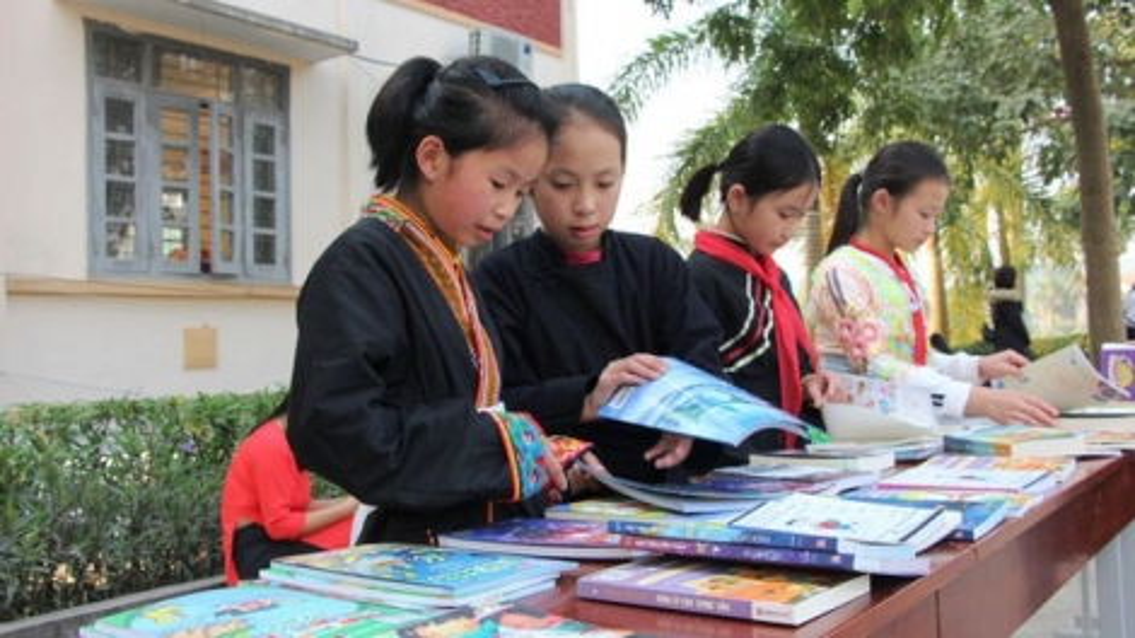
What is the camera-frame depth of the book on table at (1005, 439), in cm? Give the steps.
Edges: (942, 441), (1084, 441)
True span across the line of sight ≈ 26.5 cm
Apparent span = 1084 - 942 = 142 px
Focal length ≈ 1100 px
Depth = focal length * true span / apparent span = 1100 * 26.5 / 142 = 205.3 cm
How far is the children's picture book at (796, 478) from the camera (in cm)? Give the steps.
Edges: (692, 479), (877, 479)
True span across the line of sight ≈ 26.8 cm
Apparent span = 877 - 692 = 185 px
Depth = focal length * true span / apparent span = 1100 * 26.8 / 185 = 159.4 cm
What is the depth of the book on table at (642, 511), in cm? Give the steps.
Edges: (545, 515), (739, 512)
True span across the line of sight ≈ 24.5 cm
Apparent span = sqrt((739 - 545)^2 + (515 - 512)^2) = 194 px
Depth = focal length * true span / apparent span = 1100 * 24.5 / 194 = 138.9 cm
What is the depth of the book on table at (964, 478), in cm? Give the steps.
Edges: (884, 478), (1036, 482)
True span across the line of sight ≈ 22.7 cm
Apparent span = sqrt((1036 - 884)^2 + (482 - 478)^2) = 152 px
Depth = focal length * true span / apparent span = 1100 * 22.7 / 152 = 164.3 cm
